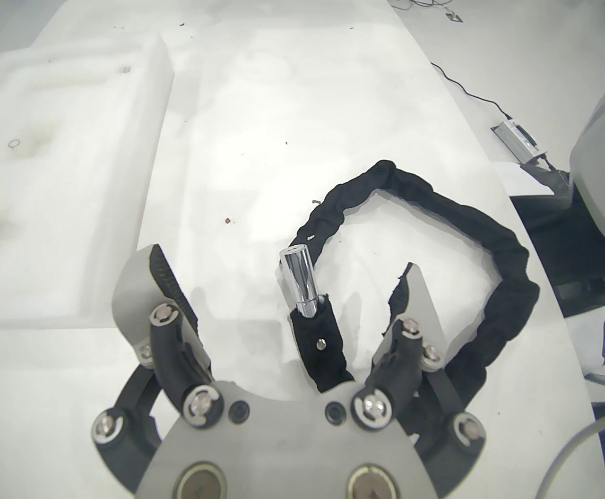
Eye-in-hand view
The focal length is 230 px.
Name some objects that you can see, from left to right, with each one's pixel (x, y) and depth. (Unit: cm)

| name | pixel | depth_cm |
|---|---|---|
| white foam block | [81, 123] | 19.1 |
| small metal ring | [100, 439] | 5.9 |
| small metal ring | [335, 412] | 6.0 |
| small metal ring | [461, 418] | 6.3 |
| silver power adapter | [519, 141] | 105.9 |

